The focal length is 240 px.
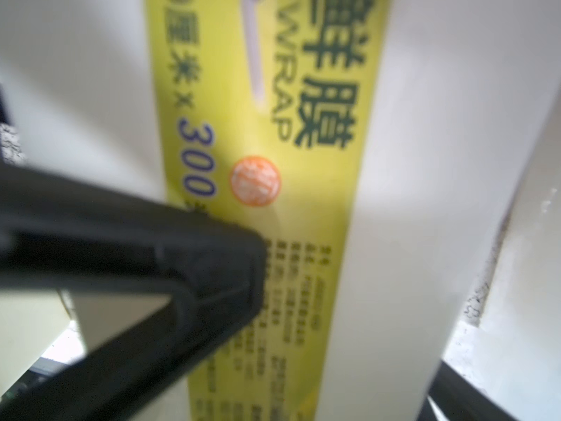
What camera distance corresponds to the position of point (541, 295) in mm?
137

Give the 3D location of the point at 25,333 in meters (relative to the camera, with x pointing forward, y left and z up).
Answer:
(0.162, 0.184, -0.083)

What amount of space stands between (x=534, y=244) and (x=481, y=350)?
0.070 meters

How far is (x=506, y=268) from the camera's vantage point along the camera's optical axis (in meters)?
0.136

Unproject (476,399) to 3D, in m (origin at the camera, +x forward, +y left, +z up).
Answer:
(0.066, -0.052, -0.047)

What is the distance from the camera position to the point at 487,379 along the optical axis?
16.0 cm

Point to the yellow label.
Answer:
[269, 152]

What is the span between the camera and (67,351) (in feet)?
0.692

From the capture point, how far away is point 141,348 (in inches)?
2.16

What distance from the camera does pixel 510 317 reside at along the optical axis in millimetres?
144

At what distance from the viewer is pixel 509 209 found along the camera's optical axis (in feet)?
0.415

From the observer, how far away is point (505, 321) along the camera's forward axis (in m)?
0.145

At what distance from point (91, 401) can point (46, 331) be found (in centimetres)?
19.5
